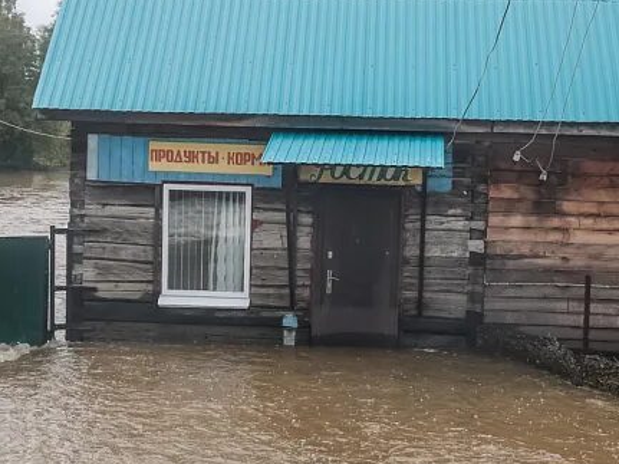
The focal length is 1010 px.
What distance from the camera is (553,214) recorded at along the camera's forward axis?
12710 millimetres

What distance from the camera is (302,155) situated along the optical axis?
11961 millimetres

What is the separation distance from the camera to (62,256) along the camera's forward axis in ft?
72.6

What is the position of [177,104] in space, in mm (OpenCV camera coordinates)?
(-1656, -1601, 12638)

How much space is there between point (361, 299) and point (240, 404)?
3000mm

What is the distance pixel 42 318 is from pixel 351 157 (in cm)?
449

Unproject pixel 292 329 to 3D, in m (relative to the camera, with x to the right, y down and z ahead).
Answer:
(-0.22, 1.24, 12.72)

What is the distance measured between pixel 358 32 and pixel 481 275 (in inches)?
146

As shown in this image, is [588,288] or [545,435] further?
[588,288]

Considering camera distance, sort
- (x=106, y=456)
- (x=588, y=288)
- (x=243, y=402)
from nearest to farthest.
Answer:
1. (x=106, y=456)
2. (x=243, y=402)
3. (x=588, y=288)

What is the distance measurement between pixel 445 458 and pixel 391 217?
460 centimetres

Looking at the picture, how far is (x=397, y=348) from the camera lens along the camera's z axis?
12878 millimetres

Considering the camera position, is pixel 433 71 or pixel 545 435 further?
pixel 433 71

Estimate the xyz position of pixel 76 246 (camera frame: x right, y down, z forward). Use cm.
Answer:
(-301, 19, 1300)

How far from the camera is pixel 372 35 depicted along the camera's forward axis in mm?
13692

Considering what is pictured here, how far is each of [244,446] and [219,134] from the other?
4.99 metres

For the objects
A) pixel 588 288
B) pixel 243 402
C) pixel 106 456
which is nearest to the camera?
pixel 106 456

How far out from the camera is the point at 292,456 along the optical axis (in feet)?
28.9

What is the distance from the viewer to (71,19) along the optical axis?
1370cm

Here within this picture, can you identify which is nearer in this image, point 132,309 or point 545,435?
point 545,435

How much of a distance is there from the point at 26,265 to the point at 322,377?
415 cm

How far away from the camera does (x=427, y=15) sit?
13927mm

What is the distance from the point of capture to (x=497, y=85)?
12.9 metres
